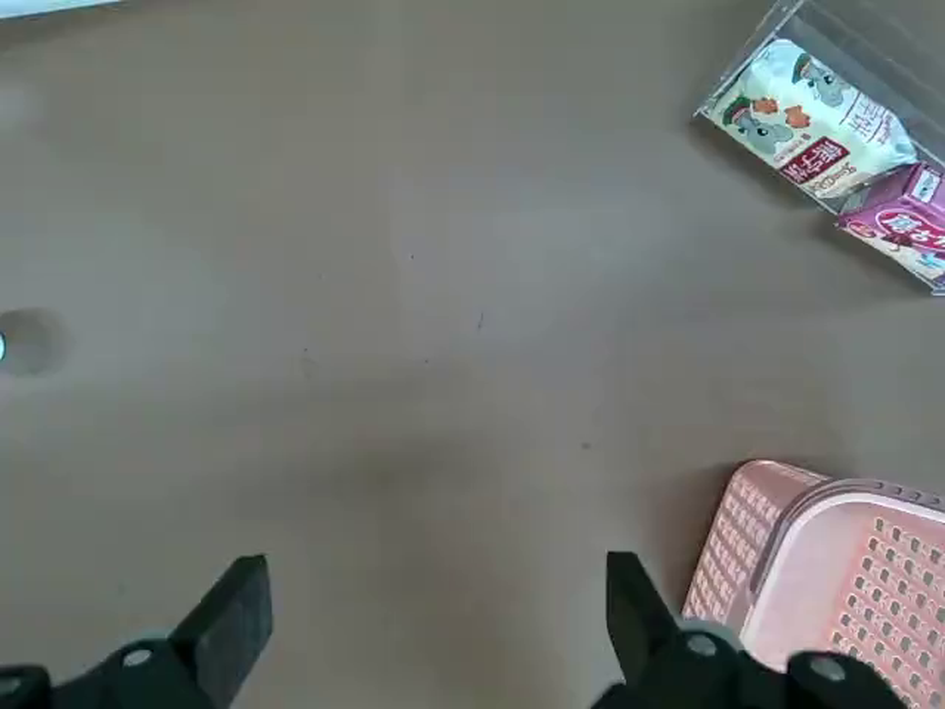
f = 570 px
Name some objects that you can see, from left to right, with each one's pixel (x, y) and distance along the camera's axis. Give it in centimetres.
1. pink plastic basket: [793, 559], 62.4 cm
2. white snack bag: [821, 133], 48.4 cm
3. pink snack box: [902, 216], 49.1 cm

